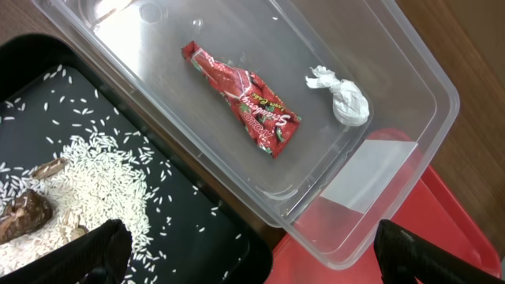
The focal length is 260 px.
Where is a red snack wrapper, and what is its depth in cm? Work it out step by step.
Location: (271, 121)
Endpoints: (190, 43), (288, 141)
Apparent span = sqrt((288 - 190)^2 + (141 - 43)^2) = 139 px
Real span ≈ 13.4 cm
Distance = focal length * real span / apparent span = 260 * 13.4 / 139 = 25.1 cm
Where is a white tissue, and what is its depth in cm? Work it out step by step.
Location: (351, 111)
Endpoints: (316, 68), (364, 122)
Apparent span = sqrt((364 - 316)^2 + (122 - 68)^2) = 72 px
Real span ≈ 7.9 cm
Distance = focal length * real span / apparent span = 260 * 7.9 / 72 = 28.5 cm
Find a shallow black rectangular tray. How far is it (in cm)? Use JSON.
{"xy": [207, 253], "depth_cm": 24.8}
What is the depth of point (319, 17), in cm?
26.5
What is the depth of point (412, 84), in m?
0.235
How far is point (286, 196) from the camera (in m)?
0.273
